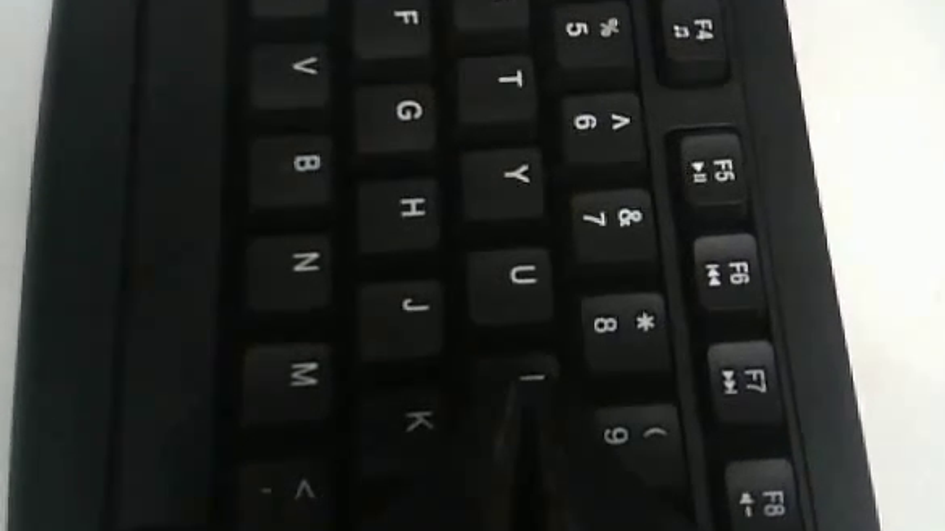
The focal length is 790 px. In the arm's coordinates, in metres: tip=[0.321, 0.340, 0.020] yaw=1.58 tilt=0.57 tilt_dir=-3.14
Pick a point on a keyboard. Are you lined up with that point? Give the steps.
Keyboard: pixel (375, 160)
Spot straight below the gripper: (523, 479)
Offset right in the image ≈ -0.027 m
Offset up in the image ≈ 0.055 m
Image right, in the arm's axes = (cos(yaw), sin(yaw)) = (cos(1.58), sin(1.58)) = (-0.009, 1.000)
Image up, in the arm's axes = (-sin(yaw), cos(yaw)) = (-1.000, -0.009)
Move = offset right × image right + offset up × image up = -0.027 × (-0.009, 1.000) + 0.055 × (-1.000, -0.009) = (-0.055, -0.027) m
New position = tip + move = (0.321, 0.340) + (-0.055, -0.027) = (0.266, 0.313) m
Distance to move = √((-0.055)² + (-0.027)²) = 0.061 m
Lined up (within 0.02 m)? 0.061 ≥ 0.02, so no
